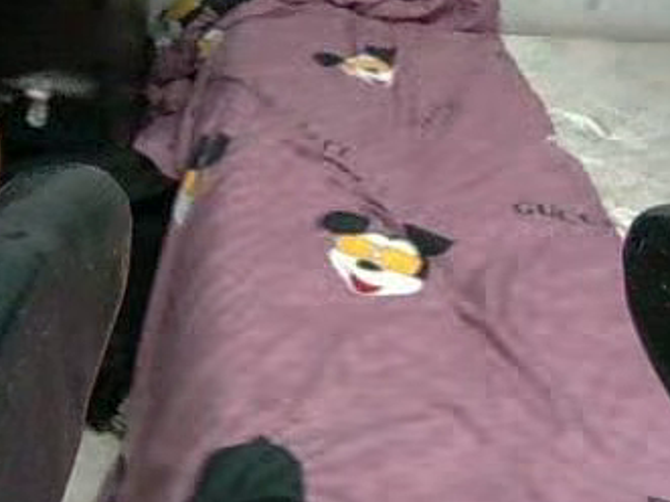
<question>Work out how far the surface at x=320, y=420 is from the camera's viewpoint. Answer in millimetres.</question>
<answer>about 606 mm</answer>
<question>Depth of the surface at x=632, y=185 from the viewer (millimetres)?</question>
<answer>about 990 mm</answer>
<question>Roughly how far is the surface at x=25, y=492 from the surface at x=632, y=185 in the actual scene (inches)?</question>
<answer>about 39.3 in</answer>
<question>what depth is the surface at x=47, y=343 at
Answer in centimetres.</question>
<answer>about 7.6 cm</answer>
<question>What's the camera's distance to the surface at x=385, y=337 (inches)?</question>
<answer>about 27.4 in</answer>
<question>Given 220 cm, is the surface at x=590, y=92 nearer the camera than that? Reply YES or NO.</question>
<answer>YES</answer>
